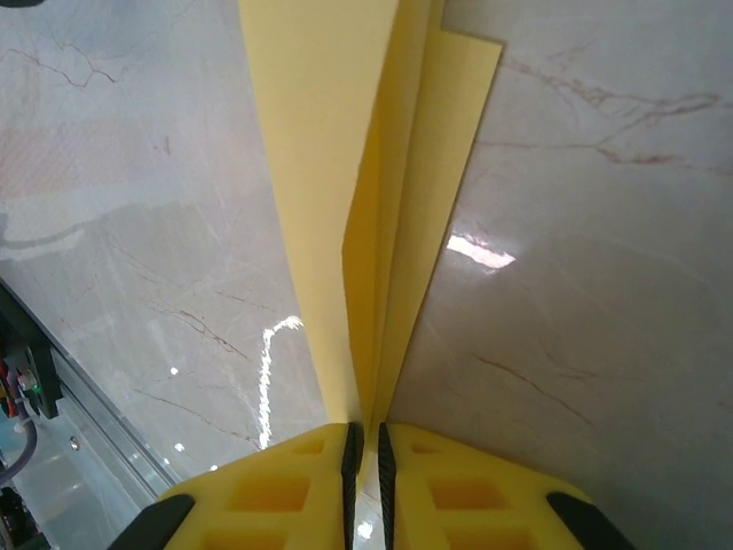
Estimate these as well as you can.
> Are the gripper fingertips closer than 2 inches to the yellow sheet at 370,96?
no
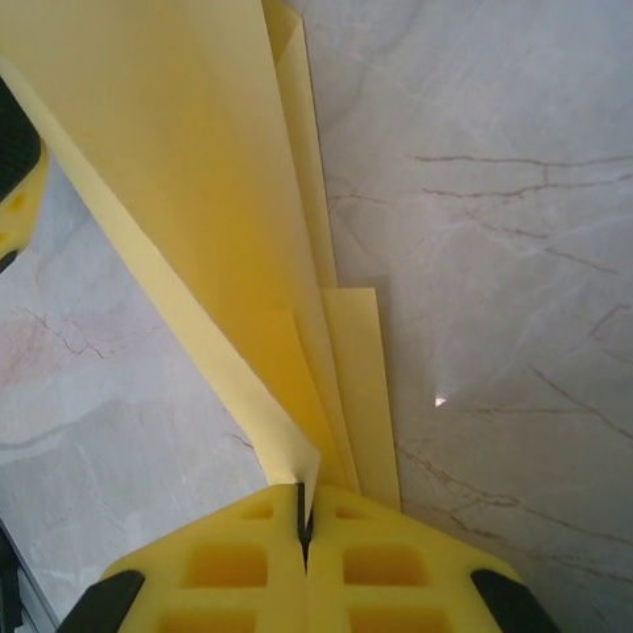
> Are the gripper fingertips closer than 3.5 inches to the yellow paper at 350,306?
yes
